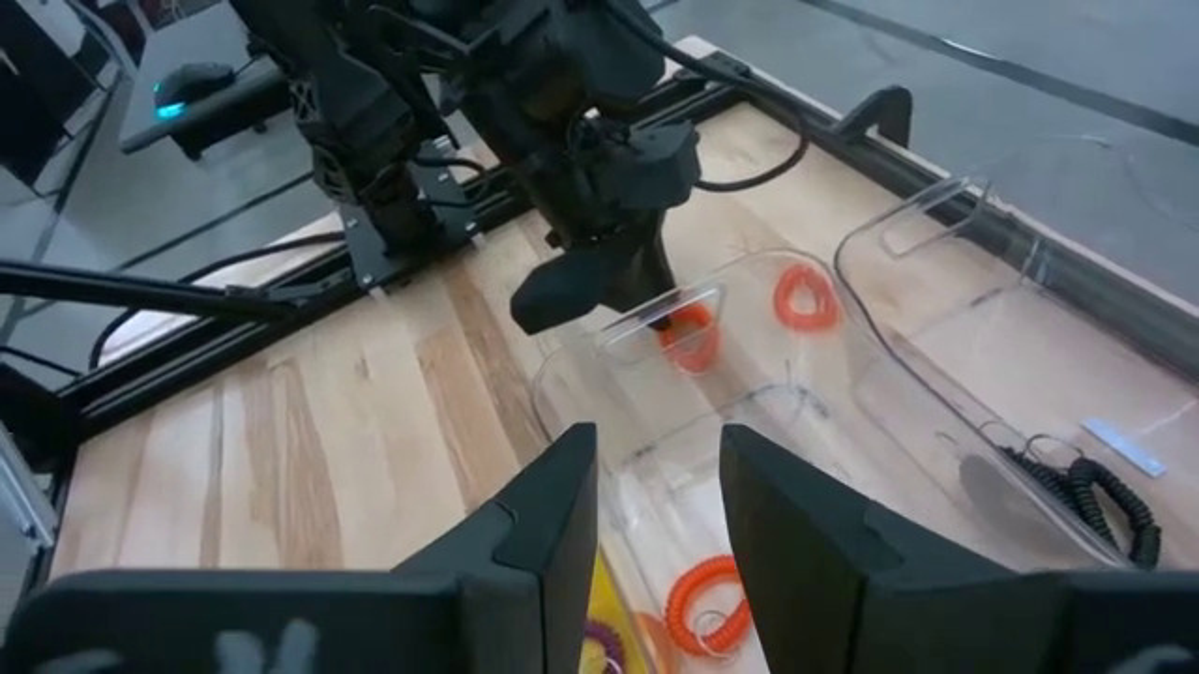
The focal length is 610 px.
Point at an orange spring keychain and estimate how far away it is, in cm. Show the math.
Location: (694, 354)
Edges: (670, 359), (713, 317)
Span in pixels = √((713 - 670)² + (359 - 317)²) = 60 px
Actual span ≈ 4.6 cm
Depth = focal length · actual span / span in pixels = 610 · 4.6 / 60 = 46.8 cm
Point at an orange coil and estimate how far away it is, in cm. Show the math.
Location: (806, 278)
Edges: (774, 297), (834, 297)
Span in pixels = 834 - 774 = 60 px
Actual span ≈ 4.1 cm
Depth = focal length · actual span / span in pixels = 610 · 4.1 / 60 = 41.7 cm
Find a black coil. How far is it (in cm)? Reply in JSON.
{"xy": [1072, 483], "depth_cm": 30.0}
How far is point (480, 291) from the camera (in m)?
0.540
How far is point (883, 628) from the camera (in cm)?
5.5
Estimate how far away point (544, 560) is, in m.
0.061
